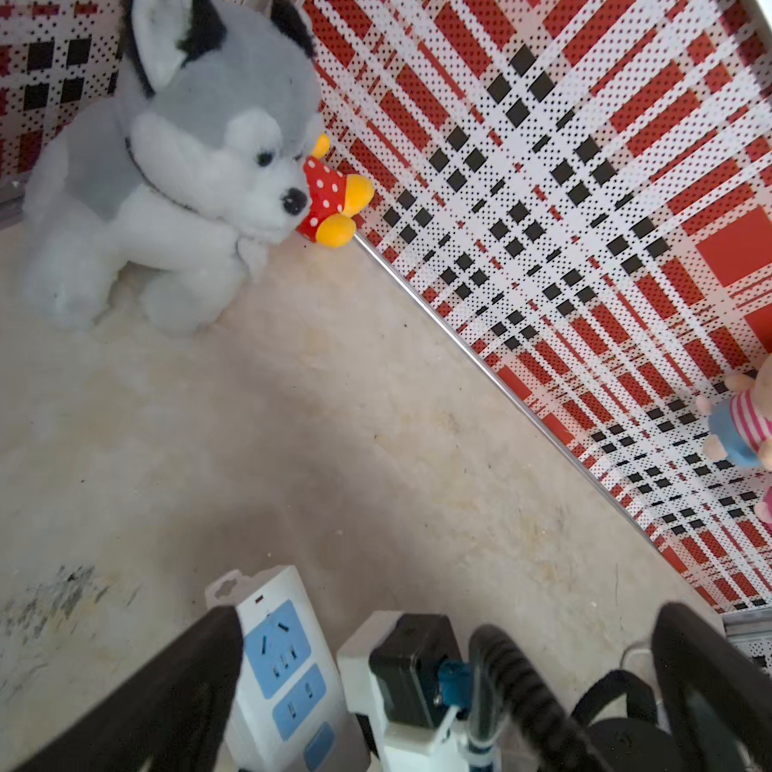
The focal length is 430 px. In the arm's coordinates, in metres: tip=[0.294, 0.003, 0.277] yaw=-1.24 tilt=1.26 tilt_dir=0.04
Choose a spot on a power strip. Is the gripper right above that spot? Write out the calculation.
Power strip: at (291, 730)
Spot straight below the gripper: (134, 707)
Error right in the picture ~ 0.062 m
Error up in the picture ~ -0.011 m
Picture right, in the arm's axes = (cos(yaw), sin(yaw)) = (cos(-1.24), sin(-1.24)) = (0.325, -0.946)
Picture up, in the arm's axes = (-sin(yaw), cos(yaw)) = (0.946, 0.325)
Move = error right * picture right + error up * picture up = 0.062 * (0.325, -0.946) + (-0.011) * (0.946, 0.325) = (0.010, -0.062) m
New position = tip + move = (0.294, 0.003) + (0.010, -0.062) = (0.304, -0.059) m
Length of the move = sqrt(0.010**2 + (-0.062)**2) = 0.063 m
Lined up (within 0.02 m)? 0.063 >= 0.02, so no
